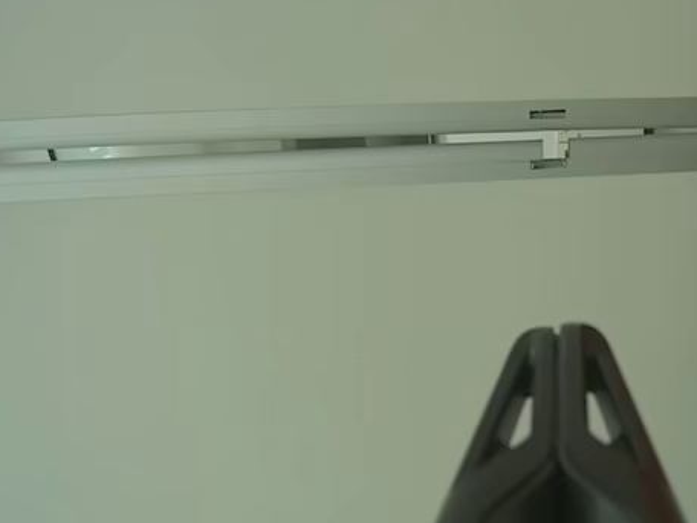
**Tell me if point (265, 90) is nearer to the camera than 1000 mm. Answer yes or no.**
yes

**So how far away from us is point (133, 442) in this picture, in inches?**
Looks like 29.0 in.

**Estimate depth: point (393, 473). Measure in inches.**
28.1 in, roughly.

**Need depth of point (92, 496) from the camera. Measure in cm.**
Somewhere near 77.0 cm.

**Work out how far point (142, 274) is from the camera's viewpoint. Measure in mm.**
Roughly 660 mm from the viewpoint.

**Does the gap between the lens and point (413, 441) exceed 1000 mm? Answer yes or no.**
no

